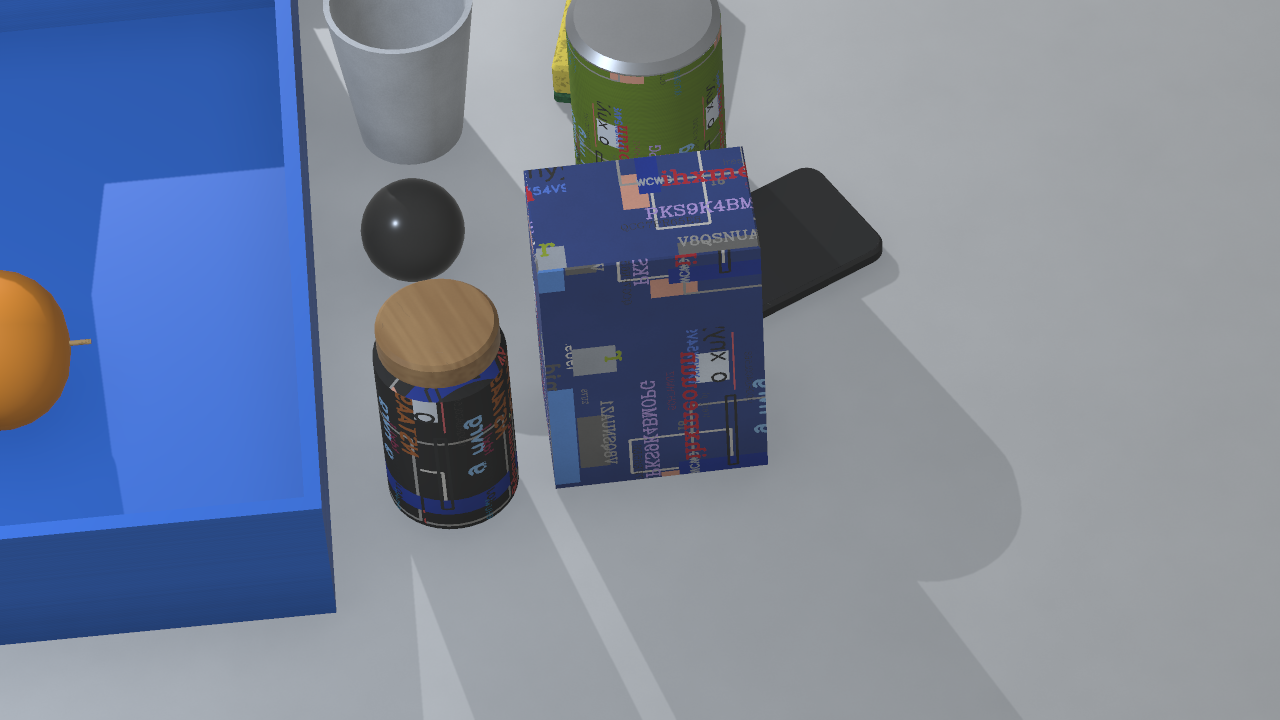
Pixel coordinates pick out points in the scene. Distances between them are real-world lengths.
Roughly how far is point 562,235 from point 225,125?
0.317 metres

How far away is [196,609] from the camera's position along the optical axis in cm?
225.3

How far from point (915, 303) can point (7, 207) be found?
1.473 feet

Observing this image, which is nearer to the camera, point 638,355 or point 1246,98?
point 638,355

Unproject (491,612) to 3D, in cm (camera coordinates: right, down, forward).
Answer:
(-6.8, 11.5, 226.0)

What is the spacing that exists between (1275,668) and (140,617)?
1.682 feet

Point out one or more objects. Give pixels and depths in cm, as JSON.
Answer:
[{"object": "can", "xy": [645, 78], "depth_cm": 233.4}, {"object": "jar", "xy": [445, 404], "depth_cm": 221.9}]

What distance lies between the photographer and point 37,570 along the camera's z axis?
2222mm

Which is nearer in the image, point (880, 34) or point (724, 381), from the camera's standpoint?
point (724, 381)

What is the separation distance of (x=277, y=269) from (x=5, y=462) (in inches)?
6.67

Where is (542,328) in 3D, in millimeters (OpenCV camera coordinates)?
(-44, -14, 2220)

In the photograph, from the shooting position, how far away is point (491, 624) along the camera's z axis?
88.79 inches

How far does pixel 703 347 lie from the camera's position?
2.242m

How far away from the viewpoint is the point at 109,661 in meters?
2.251

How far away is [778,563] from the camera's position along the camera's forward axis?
7.453ft

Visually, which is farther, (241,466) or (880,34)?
(880,34)

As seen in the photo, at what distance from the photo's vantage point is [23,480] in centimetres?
231.9

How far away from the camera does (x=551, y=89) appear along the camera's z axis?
8.125 ft
